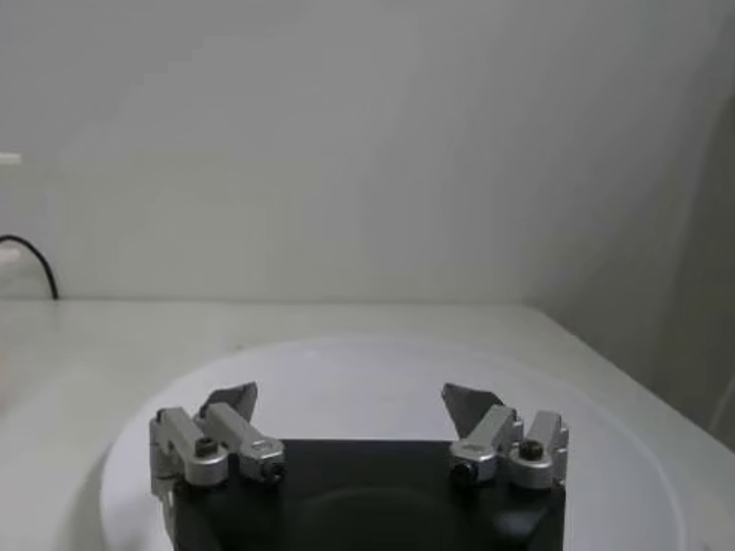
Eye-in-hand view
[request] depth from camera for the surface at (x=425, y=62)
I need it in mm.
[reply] around 586 millimetres
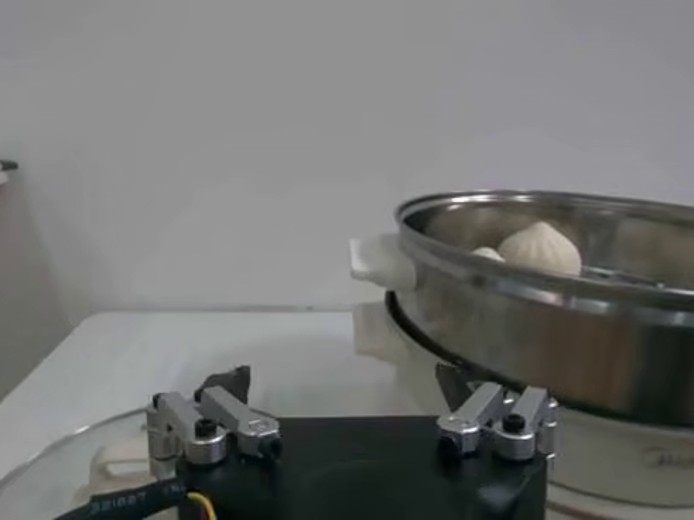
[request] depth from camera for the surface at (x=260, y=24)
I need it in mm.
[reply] around 587 millimetres
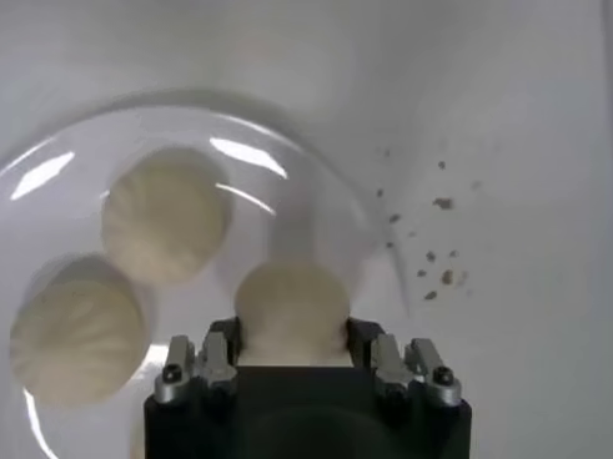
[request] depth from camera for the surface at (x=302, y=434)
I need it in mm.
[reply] around 123 millimetres
